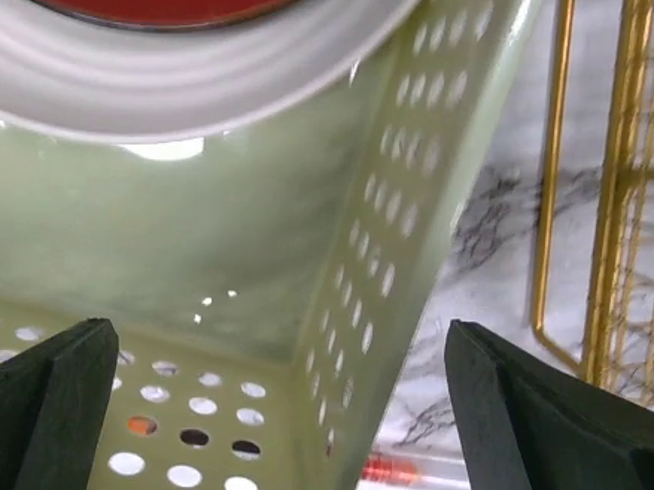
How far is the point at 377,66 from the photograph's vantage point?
0.615 ft

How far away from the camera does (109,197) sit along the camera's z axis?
192mm

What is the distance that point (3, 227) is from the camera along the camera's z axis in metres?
0.192

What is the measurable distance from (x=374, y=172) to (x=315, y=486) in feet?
0.290

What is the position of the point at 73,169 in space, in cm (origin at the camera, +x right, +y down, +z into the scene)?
(-8.3, -2.5, 18.9)

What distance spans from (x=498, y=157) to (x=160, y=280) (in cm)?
12.3

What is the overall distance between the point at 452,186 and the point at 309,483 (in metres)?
0.087

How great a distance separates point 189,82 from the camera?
0.173 meters

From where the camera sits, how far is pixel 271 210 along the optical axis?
197 millimetres

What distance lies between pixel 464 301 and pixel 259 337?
75 mm

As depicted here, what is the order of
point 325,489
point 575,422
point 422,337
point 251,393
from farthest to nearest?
point 422,337 > point 251,393 > point 325,489 > point 575,422

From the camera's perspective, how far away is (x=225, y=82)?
17.2 centimetres

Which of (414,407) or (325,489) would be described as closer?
(325,489)

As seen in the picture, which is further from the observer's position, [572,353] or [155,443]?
[572,353]

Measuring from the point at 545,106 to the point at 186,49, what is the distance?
118mm

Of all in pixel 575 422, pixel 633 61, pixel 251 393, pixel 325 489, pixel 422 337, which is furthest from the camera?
pixel 422 337

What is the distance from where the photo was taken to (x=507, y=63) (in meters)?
0.110

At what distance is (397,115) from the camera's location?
16.6 cm

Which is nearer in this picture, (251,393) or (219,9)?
(219,9)

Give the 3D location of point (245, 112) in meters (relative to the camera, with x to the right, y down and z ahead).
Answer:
(-0.024, -0.038, 0.168)

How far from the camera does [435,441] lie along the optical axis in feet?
0.739

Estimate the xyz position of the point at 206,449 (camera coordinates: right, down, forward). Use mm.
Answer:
(-33, 55, 155)

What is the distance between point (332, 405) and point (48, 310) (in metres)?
0.111
